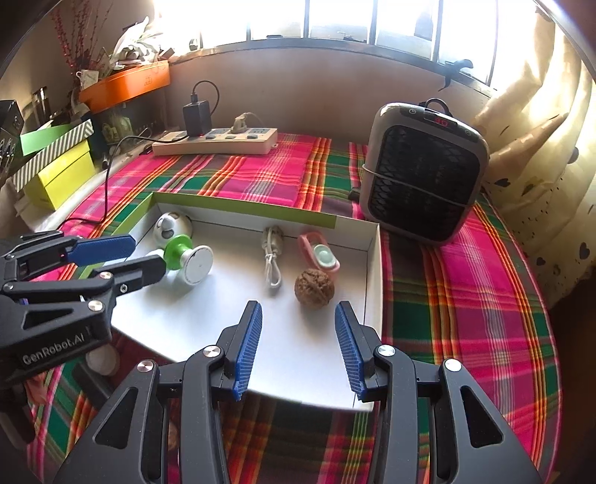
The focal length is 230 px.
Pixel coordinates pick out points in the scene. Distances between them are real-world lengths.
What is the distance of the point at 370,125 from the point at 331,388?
481 mm

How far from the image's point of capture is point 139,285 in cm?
10.8

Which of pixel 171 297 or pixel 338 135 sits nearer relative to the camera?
pixel 171 297

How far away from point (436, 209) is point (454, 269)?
0.07m

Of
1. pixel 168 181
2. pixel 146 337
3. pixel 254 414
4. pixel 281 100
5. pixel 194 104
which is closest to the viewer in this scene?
pixel 254 414

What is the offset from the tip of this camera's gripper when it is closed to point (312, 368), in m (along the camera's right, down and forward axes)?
(0.010, 0.043, 0.008)

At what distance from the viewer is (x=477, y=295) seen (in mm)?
177

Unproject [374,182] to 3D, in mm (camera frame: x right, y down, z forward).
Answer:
(73, -63, 199)

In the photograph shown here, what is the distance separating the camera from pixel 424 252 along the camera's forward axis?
0.21m

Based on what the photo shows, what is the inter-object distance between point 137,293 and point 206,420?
17.0 cm

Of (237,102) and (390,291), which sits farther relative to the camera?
(237,102)

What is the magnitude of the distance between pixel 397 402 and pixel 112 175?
536 mm

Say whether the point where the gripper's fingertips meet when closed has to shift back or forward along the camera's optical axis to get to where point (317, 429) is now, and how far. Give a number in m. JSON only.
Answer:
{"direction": "back", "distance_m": 0.020}

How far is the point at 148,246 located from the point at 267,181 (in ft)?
0.56

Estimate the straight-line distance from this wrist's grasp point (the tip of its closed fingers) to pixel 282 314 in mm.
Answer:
40

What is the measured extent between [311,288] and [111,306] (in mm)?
125

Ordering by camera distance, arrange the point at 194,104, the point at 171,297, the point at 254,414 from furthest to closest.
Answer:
1. the point at 194,104
2. the point at 171,297
3. the point at 254,414

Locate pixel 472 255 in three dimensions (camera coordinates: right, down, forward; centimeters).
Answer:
(21.1, 0.8, 21.5)

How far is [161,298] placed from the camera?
0.17m

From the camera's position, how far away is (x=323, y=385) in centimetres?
12.9

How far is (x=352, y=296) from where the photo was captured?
0.18 m

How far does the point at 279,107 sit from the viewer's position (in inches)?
17.63

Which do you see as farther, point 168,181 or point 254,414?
point 168,181

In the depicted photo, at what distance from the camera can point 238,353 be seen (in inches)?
3.03

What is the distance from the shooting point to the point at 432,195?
176 mm

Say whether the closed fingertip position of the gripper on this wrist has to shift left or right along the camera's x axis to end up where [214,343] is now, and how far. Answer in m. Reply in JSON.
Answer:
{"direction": "left", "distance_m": 0.059}

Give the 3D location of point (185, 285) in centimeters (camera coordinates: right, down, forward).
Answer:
(-9.4, 3.1, 17.7)
